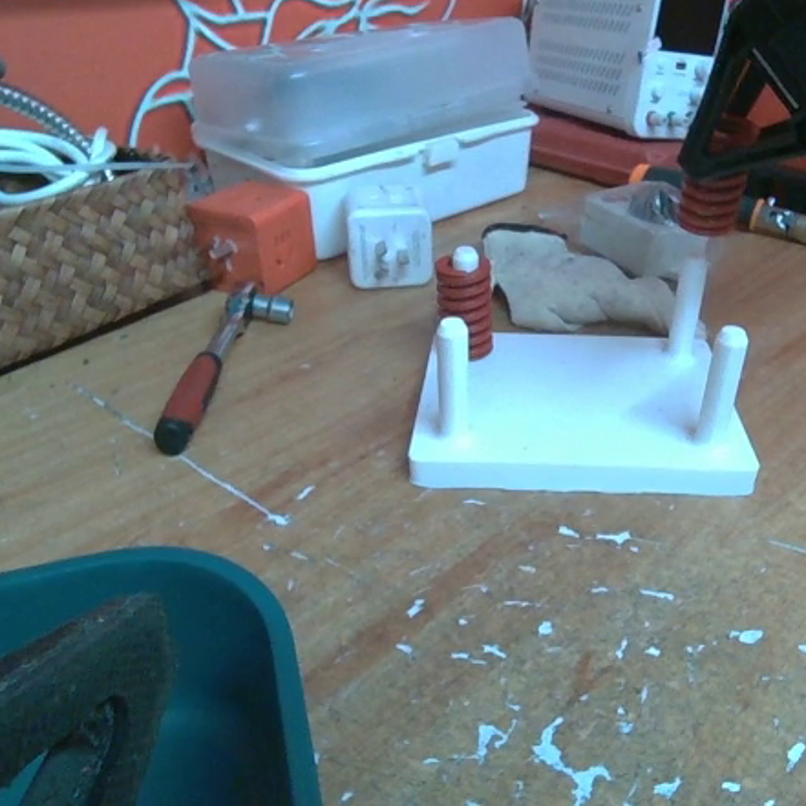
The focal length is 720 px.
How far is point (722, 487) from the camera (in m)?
0.325
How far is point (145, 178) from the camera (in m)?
0.415
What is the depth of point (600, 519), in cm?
31.2
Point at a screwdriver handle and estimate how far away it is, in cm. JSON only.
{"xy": [187, 404], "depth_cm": 34.8}
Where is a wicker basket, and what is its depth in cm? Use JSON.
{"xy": [8, 284], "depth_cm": 37.3}
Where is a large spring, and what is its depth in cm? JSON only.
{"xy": [463, 271], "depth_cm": 37.0}
